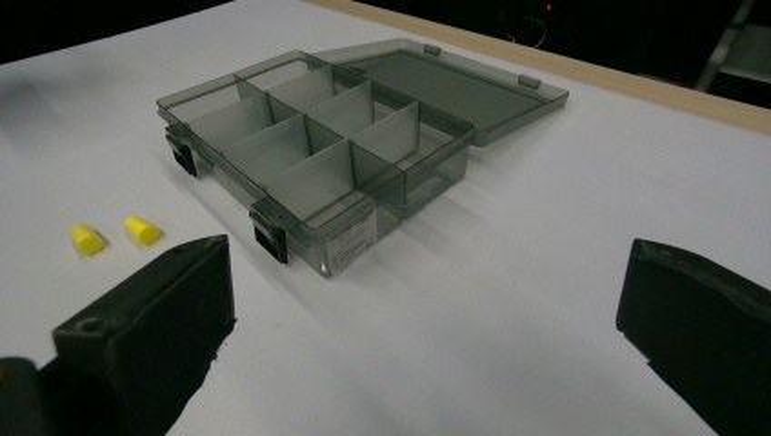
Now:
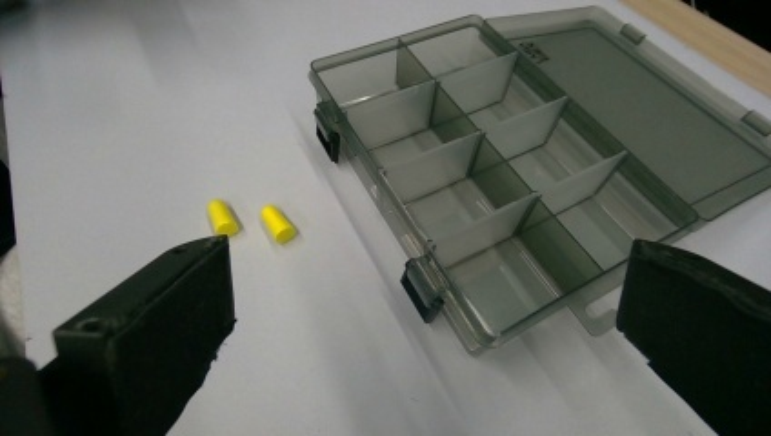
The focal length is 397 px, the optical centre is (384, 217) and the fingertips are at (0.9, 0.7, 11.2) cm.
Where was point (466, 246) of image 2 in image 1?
[308, 198]
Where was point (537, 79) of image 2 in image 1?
[353, 80]
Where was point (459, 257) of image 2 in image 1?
[308, 212]
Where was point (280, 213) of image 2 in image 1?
[143, 220]
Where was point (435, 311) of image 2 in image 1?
[281, 245]
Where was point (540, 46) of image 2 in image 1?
[360, 66]
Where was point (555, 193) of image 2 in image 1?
[372, 143]
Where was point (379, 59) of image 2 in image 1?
[222, 92]
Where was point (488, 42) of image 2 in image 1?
[311, 66]
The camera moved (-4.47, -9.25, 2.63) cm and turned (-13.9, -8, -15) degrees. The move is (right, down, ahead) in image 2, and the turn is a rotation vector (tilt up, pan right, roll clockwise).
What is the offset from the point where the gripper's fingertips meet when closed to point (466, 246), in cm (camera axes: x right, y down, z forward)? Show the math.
In image 1: (308, 198)
Lens distortion: small
With the camera's turn undone = (308, 198) rotated by (13.9, 8, 15) degrees = (382, 88)
Parallax in y = 88 - 246 = -158 px
Pixels from centre = 88 - 217 = -129 px
Depth = (focal length × move down - pixels from centre × move ahead) / parallax = (397 × (-9.25) - (-129) × 2.63) / (-158) = (-3672.25 - (-339.27)) / (-158) = -3332.98 / (-158) = 21.1 cm
Right of the camera = (x - centre x) × depth / focal length = (466 - 384) × 21.1 / 397 = 4.4 cm
Down from the camera = (y - centre y) × depth / focal length = (246 - 217) × 21.1 / 397 = 1.5 cm
From the fingertips = (right, down, depth) - fingertips = (4.4, 1.5, 21.1) - (0.9, 0.7, 11.2) = (3.5, 0.8, 9.9) cm
Between the fingers? no
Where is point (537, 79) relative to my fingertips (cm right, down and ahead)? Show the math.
In image 1: (353, 80)
Lens distortion: small
With the camera's turn undone = (353, 80) rotated by (13.9, 8, 15) degrees = (463, -37)
Parallax in y = -37 - 79 = -116 px
Pixels from centre = -37 - 217 = -254 px
Depth = (focal length × move down - pixels from centre × move ahead) / parallax = (397 × (-9.25) - (-254) × 2.63) / (-116) = (-3672.25 - (-668.02)) / (-116) = -3004.23 / (-116) = 25.9 cm
Right of the camera = (x - centre x) × depth / focal length = (537 - 384) × 25.9 / 397 = 10.0 cm
Down from the camera = (y - centre y) × depth / focal length = (79 - 217) × 25.9 / 397 = -9.0 cm
From the fingertips = (right, down, depth) - fingertips = (10.0, -9.0, 25.9) - (0.9, 0.7, 11.2) = (9.1, -9.7, 14.7) cm
Between the fingers? no
